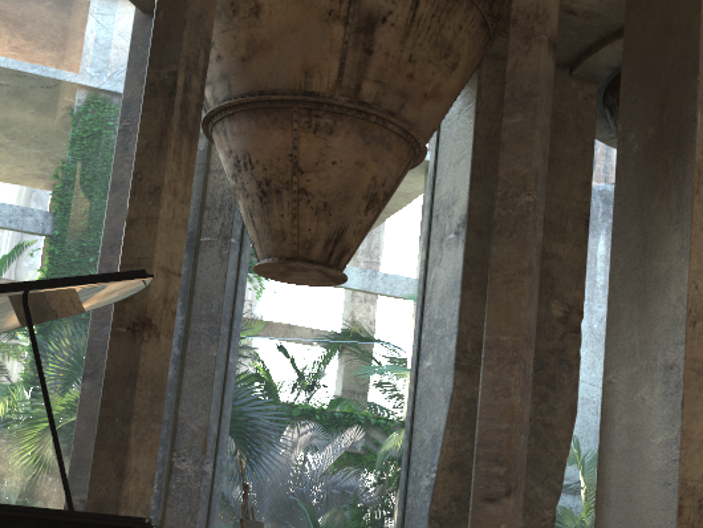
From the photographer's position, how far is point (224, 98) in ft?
32.5

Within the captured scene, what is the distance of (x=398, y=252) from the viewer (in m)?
26.4

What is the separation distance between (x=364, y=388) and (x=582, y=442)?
1061 centimetres

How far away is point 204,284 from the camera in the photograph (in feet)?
41.2

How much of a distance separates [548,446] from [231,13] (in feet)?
16.5

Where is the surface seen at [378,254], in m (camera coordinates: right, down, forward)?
(1.32, -0.45, 55.76)

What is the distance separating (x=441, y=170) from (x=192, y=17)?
431 centimetres

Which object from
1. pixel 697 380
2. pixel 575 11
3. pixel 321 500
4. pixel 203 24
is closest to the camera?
pixel 697 380

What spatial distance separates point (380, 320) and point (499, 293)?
17405 mm

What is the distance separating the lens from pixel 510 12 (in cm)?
977

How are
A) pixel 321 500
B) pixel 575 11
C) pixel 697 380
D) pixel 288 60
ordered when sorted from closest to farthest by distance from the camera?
pixel 697 380 < pixel 288 60 < pixel 575 11 < pixel 321 500

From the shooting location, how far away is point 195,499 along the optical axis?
11.9 metres

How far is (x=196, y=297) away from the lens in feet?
41.2

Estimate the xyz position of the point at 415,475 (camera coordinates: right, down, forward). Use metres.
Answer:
(0.64, 2.10, 11.45)

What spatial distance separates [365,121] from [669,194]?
2661mm

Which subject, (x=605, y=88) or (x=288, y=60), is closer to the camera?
(x=288, y=60)

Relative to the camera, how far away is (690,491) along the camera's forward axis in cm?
750

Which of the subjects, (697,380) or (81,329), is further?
(81,329)

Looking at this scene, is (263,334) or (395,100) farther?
(263,334)

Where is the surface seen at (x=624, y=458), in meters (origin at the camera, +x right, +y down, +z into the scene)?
(1.95, 1.39, 8.20)

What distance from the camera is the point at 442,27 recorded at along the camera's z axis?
9818mm

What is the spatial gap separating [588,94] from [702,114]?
4010 millimetres

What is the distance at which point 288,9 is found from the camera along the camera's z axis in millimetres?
9465
